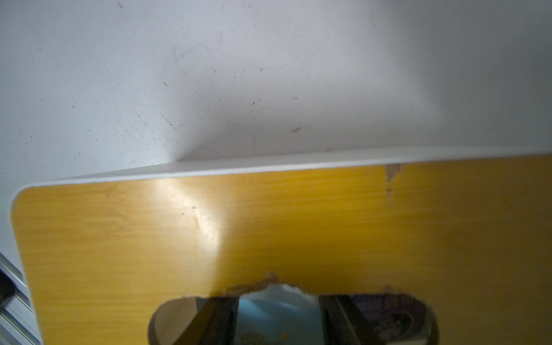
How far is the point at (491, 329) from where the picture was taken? 0.069 m.
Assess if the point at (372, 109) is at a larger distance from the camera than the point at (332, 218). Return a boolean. True
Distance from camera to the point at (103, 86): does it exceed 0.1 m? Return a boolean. True
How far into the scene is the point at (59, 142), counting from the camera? 0.166 m.
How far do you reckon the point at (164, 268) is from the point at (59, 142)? 0.180 m.
